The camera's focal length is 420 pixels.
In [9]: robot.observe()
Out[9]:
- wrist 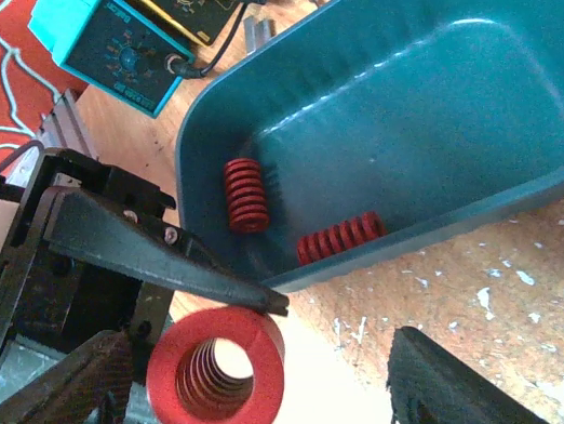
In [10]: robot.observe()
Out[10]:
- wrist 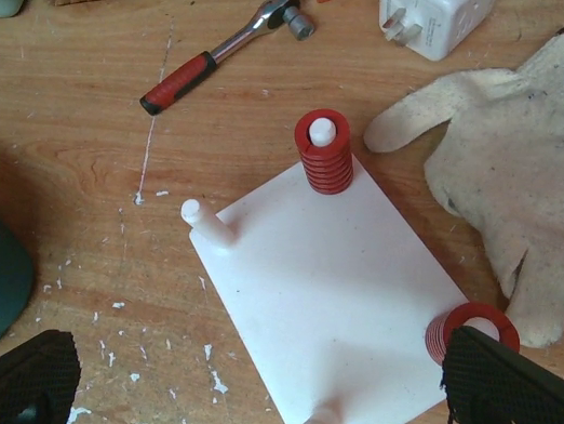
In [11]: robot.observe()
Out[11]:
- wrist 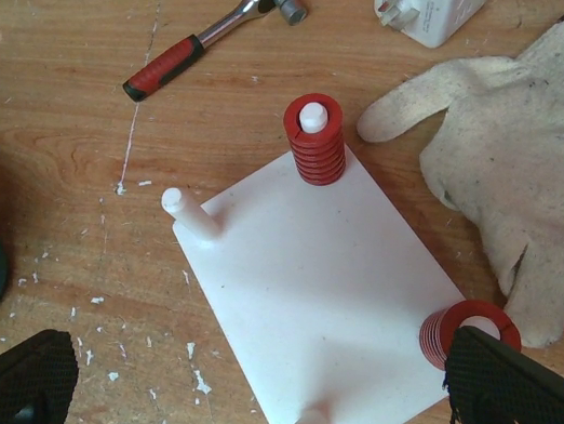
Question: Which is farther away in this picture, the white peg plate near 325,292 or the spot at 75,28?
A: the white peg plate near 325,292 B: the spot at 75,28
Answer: B: the spot at 75,28

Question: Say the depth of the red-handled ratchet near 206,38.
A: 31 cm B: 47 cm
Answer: A: 31 cm

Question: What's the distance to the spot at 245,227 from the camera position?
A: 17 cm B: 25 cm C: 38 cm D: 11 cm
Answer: B: 25 cm

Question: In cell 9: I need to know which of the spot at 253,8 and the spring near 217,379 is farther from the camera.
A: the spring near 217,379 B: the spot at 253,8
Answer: B: the spot at 253,8

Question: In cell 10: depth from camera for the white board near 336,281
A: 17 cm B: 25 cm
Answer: B: 25 cm

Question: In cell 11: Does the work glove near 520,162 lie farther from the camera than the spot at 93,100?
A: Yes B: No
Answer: B: No

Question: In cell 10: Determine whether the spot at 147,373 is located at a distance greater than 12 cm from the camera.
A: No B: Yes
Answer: B: Yes

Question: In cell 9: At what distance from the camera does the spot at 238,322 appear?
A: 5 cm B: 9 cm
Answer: B: 9 cm

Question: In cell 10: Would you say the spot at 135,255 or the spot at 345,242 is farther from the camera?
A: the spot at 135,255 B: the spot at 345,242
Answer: A: the spot at 135,255

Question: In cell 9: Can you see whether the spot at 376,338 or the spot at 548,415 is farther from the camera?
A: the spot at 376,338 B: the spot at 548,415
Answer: A: the spot at 376,338

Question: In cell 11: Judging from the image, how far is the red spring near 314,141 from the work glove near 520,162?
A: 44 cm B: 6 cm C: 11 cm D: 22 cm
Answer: C: 11 cm

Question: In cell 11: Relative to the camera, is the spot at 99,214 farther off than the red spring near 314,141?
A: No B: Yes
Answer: B: Yes

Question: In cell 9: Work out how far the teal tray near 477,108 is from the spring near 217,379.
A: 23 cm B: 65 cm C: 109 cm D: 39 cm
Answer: A: 23 cm

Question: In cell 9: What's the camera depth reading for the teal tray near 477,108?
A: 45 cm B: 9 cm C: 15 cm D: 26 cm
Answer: D: 26 cm

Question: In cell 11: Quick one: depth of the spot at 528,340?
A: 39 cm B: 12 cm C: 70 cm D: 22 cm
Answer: D: 22 cm

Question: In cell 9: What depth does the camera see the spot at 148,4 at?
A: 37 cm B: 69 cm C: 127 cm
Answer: A: 37 cm

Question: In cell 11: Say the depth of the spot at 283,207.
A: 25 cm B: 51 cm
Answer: A: 25 cm

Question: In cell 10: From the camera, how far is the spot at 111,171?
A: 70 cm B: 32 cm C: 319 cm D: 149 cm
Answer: B: 32 cm

